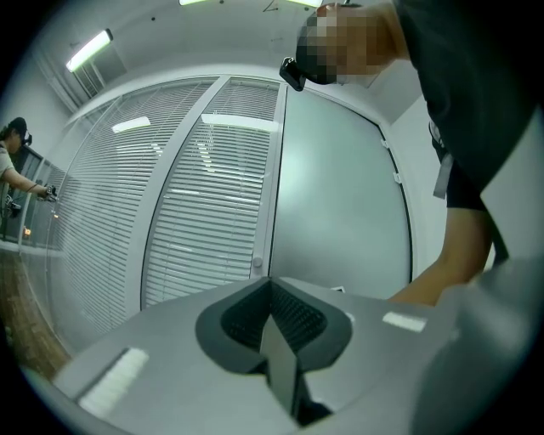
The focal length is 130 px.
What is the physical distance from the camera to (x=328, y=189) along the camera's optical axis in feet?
1.791

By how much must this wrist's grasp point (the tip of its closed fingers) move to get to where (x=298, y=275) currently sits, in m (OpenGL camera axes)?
(0.088, -0.163, -0.320)

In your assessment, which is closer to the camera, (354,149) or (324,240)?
(324,240)

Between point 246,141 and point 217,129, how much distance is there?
6.91 inches

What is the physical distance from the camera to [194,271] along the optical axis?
373 mm

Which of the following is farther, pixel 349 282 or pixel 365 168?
pixel 365 168

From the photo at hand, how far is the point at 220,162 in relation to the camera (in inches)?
19.47

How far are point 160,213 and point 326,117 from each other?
1.086 meters

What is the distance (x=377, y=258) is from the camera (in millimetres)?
487

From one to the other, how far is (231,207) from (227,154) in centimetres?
25.0

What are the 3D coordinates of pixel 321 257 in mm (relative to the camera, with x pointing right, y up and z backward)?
(189, -159, -459)

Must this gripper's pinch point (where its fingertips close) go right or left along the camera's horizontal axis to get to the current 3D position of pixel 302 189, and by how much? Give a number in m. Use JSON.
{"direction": "right", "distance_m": 0.118}

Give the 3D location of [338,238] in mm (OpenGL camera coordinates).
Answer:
(274, -95, -489)

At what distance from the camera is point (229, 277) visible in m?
0.386

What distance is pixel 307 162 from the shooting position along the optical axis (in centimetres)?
56.8

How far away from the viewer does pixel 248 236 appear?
433 millimetres

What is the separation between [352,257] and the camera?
0.475m

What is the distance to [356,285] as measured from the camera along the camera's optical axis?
44.3cm

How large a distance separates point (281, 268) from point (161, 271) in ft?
1.403

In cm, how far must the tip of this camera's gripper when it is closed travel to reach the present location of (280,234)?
34.9

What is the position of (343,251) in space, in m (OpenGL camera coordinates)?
(0.294, -0.150, -0.476)

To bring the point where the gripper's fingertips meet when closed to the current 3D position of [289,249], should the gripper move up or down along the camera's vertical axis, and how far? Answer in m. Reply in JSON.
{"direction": "down", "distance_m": 0.069}

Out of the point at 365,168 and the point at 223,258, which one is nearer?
the point at 223,258

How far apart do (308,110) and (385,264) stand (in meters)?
1.017

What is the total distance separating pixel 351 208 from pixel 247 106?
0.806 m
